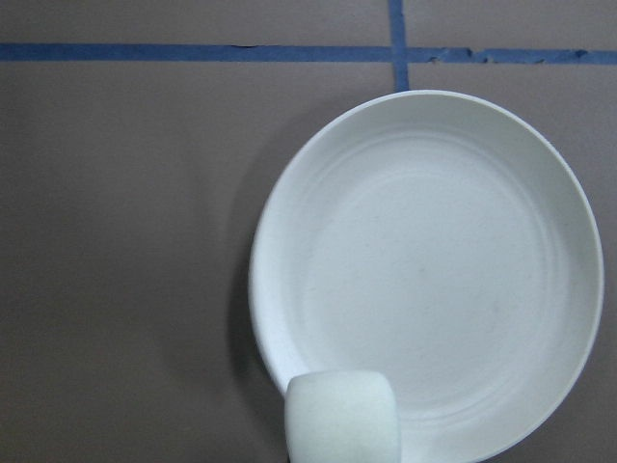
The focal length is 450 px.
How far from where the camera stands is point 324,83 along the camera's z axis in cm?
26.9

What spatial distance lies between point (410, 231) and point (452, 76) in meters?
0.104

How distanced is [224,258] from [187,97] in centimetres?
9.3

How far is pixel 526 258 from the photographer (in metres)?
0.274

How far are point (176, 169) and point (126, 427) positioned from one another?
0.461ft

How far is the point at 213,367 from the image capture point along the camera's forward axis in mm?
244

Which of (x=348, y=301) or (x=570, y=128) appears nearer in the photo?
(x=348, y=301)

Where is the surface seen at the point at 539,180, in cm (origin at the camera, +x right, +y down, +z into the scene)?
(13.9, -3.2, 27.0)

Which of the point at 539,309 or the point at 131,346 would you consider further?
the point at 539,309

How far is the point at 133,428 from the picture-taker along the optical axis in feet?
0.773

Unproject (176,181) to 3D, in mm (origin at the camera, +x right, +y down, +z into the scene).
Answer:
(-73, -29, 250)

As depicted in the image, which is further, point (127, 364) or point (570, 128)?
point (570, 128)

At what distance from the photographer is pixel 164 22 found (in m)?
0.256

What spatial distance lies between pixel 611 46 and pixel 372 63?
17.3 centimetres

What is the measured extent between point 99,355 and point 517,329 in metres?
0.237

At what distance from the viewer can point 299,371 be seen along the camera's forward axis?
23.6cm

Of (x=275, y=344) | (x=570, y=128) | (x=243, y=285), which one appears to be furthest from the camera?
(x=570, y=128)

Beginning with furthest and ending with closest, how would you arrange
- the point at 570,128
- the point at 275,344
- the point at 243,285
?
the point at 570,128 → the point at 243,285 → the point at 275,344

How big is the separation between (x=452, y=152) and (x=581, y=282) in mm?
108

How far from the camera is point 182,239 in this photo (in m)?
0.248

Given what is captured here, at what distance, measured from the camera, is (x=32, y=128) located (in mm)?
240

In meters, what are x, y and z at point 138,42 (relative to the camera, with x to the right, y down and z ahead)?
(-0.096, -0.108, 0.253)

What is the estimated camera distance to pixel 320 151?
24.2cm
